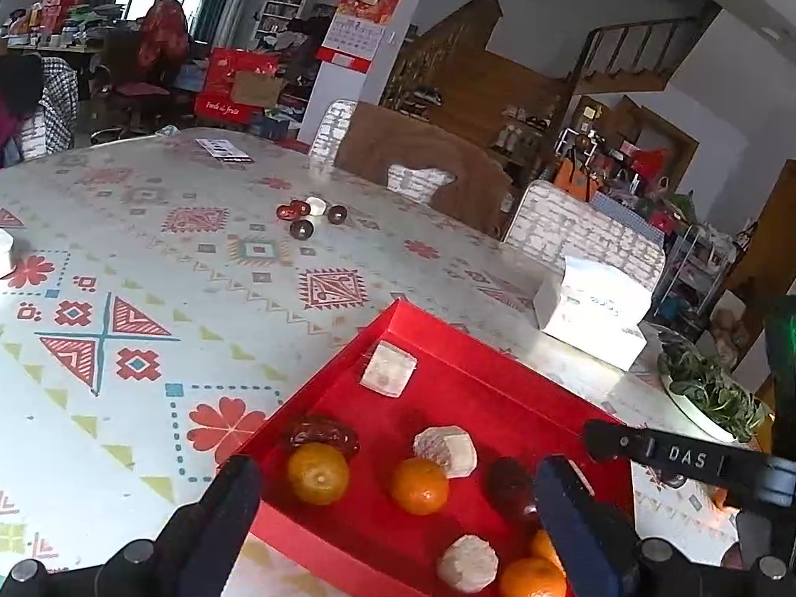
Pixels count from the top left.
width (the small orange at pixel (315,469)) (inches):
1.2
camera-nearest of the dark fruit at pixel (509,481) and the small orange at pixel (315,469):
small orange
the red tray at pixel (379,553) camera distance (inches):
8.3
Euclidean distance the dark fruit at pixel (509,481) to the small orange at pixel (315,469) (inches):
4.8
